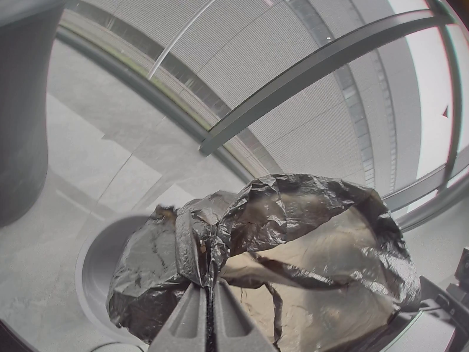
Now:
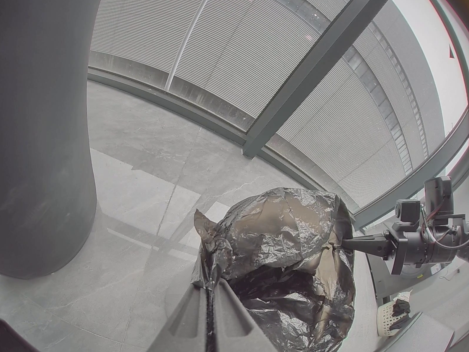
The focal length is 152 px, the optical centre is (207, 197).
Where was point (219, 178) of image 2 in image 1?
[166, 168]
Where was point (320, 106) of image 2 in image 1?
[284, 122]
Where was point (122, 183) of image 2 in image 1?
[74, 158]
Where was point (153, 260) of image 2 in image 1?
[85, 229]
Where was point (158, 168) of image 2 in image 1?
[110, 149]
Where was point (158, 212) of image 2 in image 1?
[99, 189]
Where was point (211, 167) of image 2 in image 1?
[161, 157]
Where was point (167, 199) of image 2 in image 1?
[109, 179]
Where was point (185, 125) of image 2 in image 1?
[150, 111]
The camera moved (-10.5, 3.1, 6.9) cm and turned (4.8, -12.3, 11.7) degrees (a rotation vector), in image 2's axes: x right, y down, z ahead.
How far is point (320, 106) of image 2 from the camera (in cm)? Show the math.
Same point in image 1: (284, 122)
Lens distortion: too large to triangulate
Estimated depth ≈ 63.0 cm
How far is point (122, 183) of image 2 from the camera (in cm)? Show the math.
Same point in image 1: (74, 158)
Lens distortion: too large to triangulate
Estimated depth ≈ 41.2 cm
